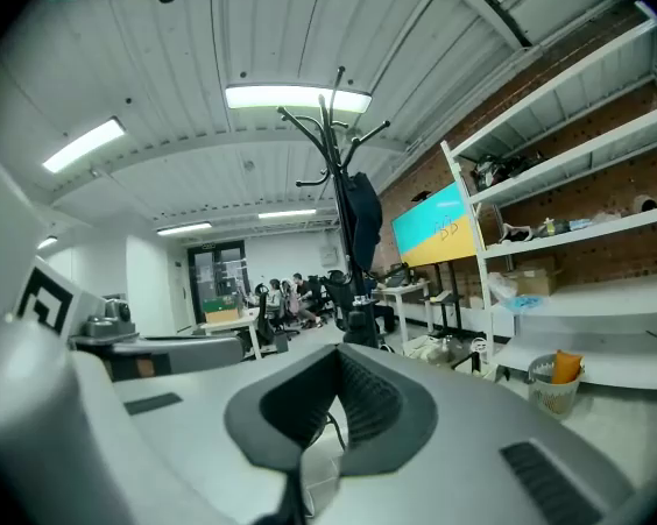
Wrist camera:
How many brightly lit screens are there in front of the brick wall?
There is one.
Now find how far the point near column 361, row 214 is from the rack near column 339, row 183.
~0.14 m.
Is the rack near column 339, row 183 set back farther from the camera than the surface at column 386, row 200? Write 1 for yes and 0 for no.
0
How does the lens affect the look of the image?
The wide-angle lens makes straight lines bend and leaves the corners dark.
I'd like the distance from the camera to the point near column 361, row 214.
~0.41 m.
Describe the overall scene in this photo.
This is an indoor workspace with a pale ribbed ceiling, white shelving against a brick wall, and people sitting at desks in the background. A dark coat stand with something dark hanging on it rises near the middle, and a screen glows to its right. Large grey surfaces and a dark mesh chair back fill the foreground.
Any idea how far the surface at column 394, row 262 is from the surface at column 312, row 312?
~2.19 m.
